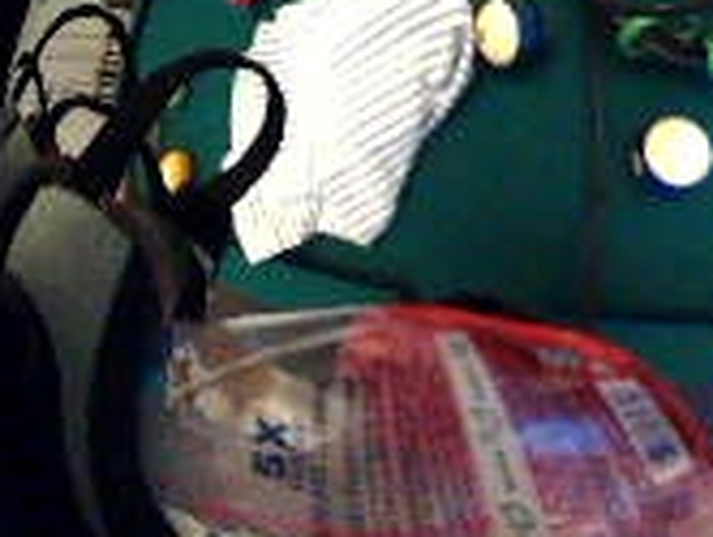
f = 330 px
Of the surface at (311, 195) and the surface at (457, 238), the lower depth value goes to the surface at (457, 238).
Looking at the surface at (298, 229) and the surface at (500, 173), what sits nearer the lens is the surface at (500, 173).
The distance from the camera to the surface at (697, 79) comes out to 12 centimetres.
